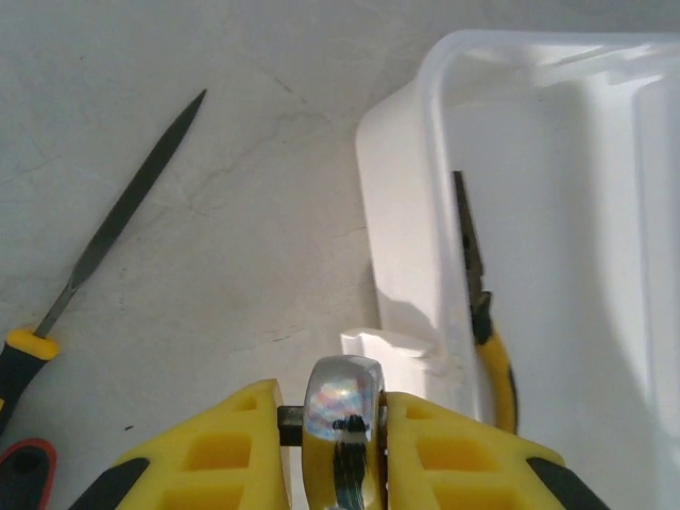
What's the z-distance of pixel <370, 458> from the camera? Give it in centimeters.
7.3

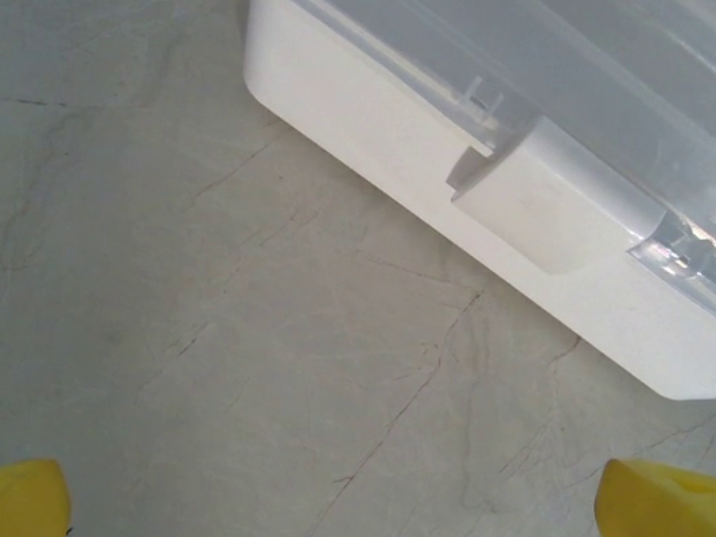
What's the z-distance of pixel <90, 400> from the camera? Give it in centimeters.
17.9

